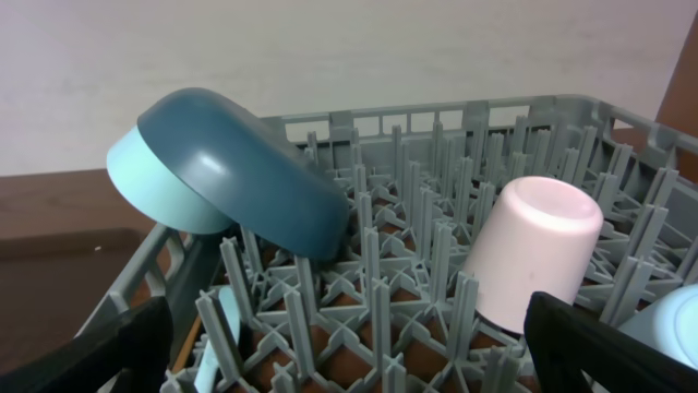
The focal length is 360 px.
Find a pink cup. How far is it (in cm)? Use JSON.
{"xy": [534, 251], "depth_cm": 20.5}
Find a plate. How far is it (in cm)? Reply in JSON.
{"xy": [263, 164], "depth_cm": 24.3}
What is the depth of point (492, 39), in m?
0.548
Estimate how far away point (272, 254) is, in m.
0.373
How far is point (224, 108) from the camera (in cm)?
26.6
